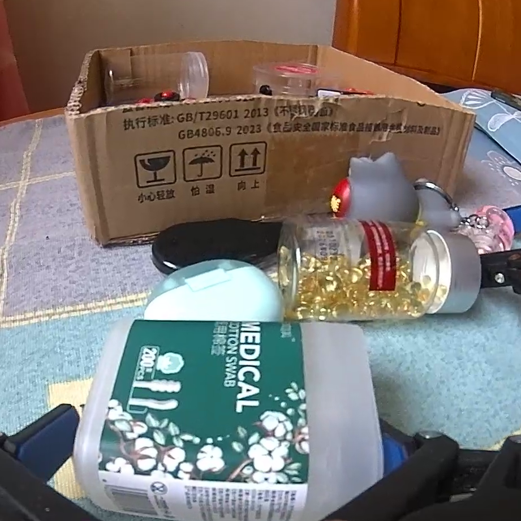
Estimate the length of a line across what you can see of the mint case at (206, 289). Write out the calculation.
Actual size ≈ 5.3 cm
Edge pixels: (154, 289), (278, 290)
Size in pixels = sqrt((278 - 154)^2 + (290 - 289)^2) = 124 px
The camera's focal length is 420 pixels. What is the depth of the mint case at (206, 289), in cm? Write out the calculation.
Depth = focal length * actual size / size in pixels = 420 * 5.3 / 124 = 18.0 cm
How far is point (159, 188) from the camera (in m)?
0.21
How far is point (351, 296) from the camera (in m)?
0.17
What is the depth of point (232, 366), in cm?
12.2
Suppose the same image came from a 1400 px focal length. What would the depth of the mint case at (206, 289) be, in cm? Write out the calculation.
Depth = focal length * actual size / size in pixels = 1400 * 5.3 / 124 = 59.8 cm
